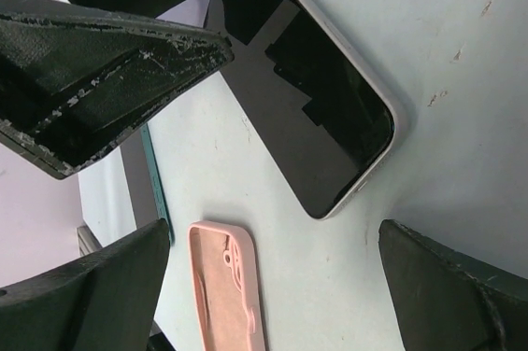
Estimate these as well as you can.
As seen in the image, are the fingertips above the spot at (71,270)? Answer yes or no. yes
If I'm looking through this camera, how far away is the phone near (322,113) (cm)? about 16.2 cm
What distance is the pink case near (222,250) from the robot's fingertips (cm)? about 11.9 cm
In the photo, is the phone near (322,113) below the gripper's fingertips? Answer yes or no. no
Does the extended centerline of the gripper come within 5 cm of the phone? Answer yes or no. yes
